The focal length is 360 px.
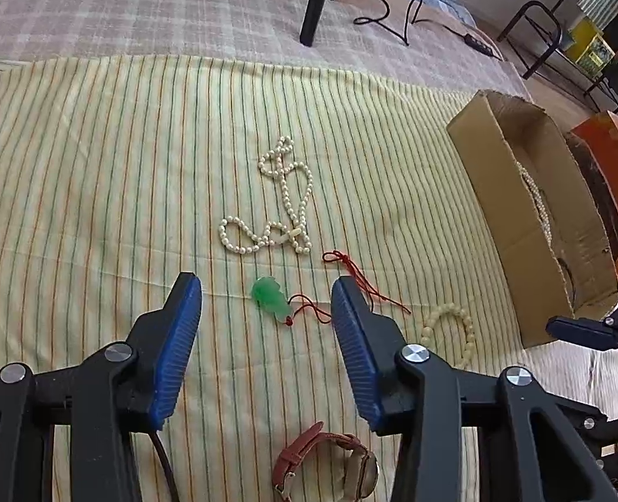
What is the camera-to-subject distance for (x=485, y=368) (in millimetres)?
266

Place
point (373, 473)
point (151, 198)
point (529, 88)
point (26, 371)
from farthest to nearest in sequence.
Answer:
point (529, 88), point (151, 198), point (373, 473), point (26, 371)

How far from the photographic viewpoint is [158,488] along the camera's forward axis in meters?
0.153

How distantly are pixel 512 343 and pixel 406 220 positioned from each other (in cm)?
15.7

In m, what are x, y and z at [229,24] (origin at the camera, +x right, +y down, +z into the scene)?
(-0.074, -0.220, 0.298)

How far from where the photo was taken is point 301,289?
228 millimetres

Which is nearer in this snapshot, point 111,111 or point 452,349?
point 111,111

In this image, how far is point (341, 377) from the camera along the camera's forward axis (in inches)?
8.56

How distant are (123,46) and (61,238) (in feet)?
0.582

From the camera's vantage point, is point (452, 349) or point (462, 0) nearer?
point (452, 349)

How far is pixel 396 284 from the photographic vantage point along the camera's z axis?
0.258 meters

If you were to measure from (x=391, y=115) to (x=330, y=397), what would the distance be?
260mm

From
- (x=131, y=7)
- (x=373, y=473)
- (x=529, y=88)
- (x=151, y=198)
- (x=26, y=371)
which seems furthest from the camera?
(x=529, y=88)

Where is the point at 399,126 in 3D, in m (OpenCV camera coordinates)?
(0.089, -0.116, 0.329)

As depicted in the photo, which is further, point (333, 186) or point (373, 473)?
point (333, 186)

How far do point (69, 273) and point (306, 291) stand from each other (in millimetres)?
143

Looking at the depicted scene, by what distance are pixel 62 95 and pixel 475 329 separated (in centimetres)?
36.9

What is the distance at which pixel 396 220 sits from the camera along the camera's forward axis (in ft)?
0.926

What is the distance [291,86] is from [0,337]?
29.0 cm

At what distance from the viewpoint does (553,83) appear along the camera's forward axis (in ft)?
5.746

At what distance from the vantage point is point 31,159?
0.176 m

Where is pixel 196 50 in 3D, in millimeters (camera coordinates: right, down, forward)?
(-94, -170, 265)

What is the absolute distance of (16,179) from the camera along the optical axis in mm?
168
